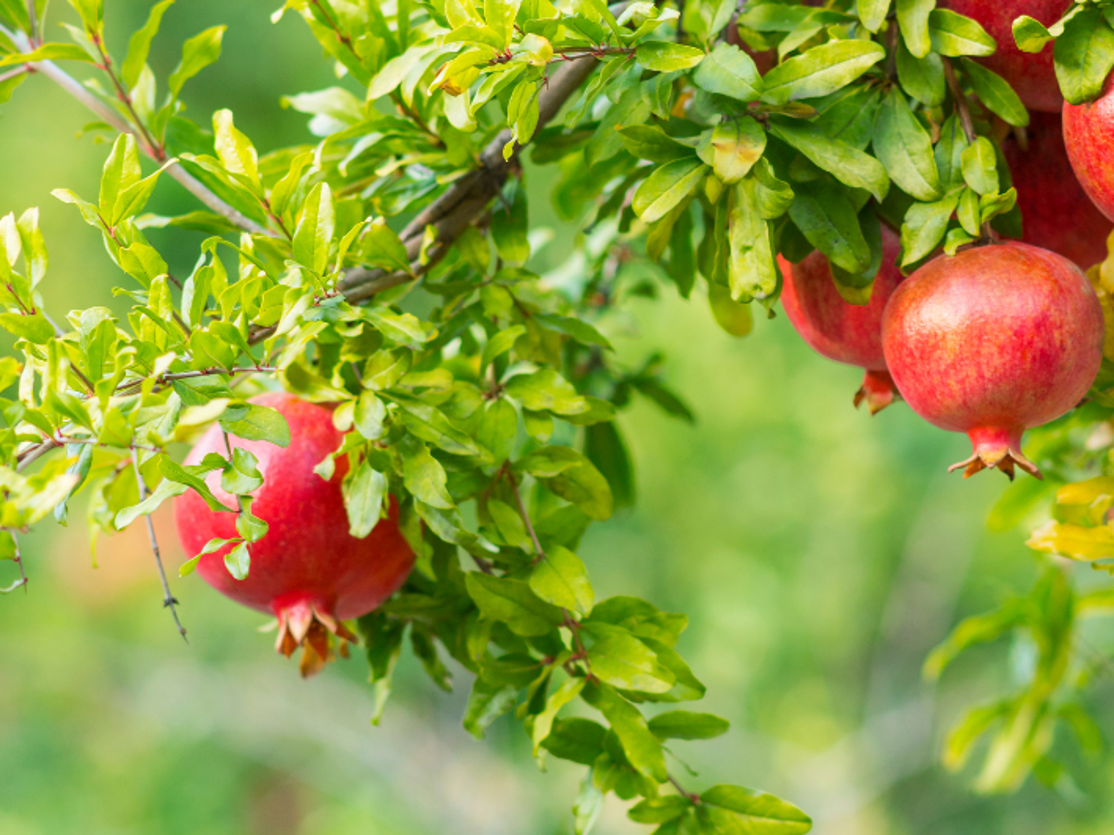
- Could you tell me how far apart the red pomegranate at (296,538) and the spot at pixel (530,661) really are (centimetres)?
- It comes to 9.8cm.
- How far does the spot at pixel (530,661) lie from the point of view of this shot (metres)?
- Around 0.880m.
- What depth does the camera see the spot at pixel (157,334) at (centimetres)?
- That's 81.7cm.
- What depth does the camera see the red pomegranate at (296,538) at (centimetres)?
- Somewhere near 85.9cm.
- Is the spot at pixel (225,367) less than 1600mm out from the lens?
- yep
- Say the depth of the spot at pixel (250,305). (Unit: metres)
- It's roughly 0.830m from the lens.
